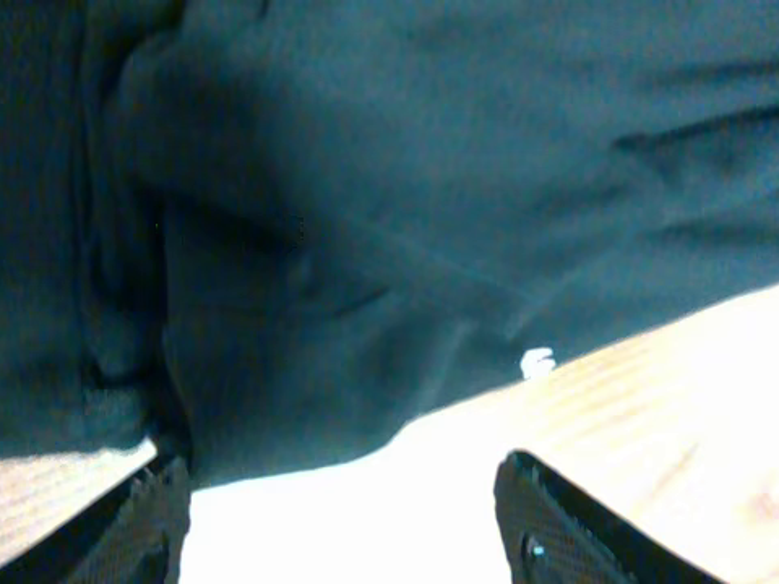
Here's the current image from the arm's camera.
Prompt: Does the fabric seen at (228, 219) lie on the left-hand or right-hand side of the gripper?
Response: left

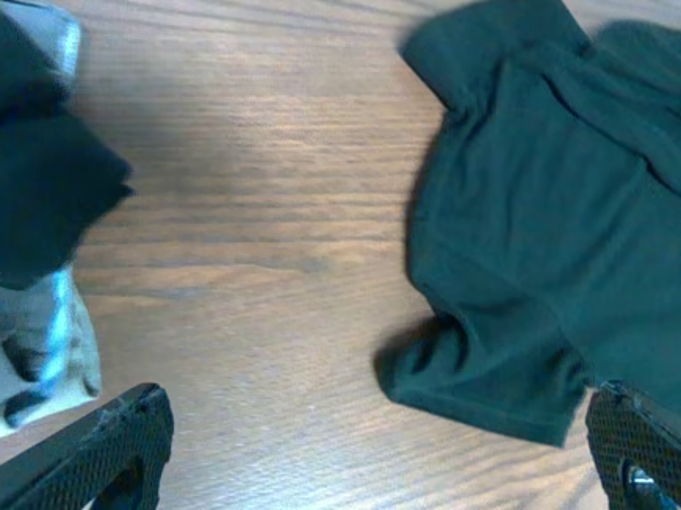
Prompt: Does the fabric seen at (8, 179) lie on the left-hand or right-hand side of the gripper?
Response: left

